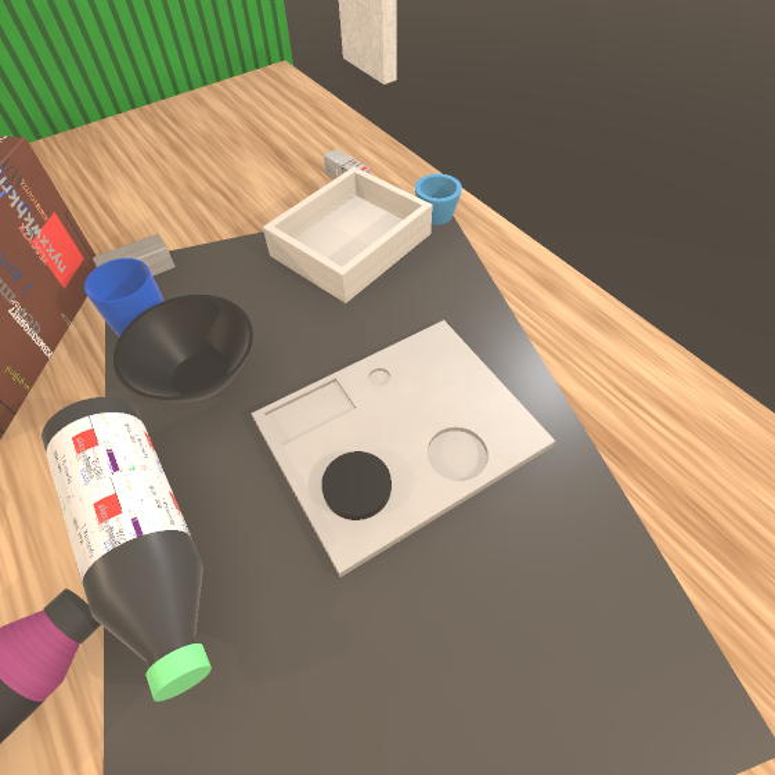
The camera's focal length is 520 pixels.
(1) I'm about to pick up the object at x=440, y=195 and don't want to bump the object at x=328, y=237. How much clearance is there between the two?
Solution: 0.5 cm
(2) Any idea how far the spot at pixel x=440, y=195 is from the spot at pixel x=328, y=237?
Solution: 12.8 cm
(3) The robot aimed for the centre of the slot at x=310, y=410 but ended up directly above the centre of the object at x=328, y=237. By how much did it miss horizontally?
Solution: 20.4 cm
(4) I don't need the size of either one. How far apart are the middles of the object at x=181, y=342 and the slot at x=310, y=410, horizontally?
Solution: 10.1 cm
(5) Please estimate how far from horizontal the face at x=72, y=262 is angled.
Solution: 90°
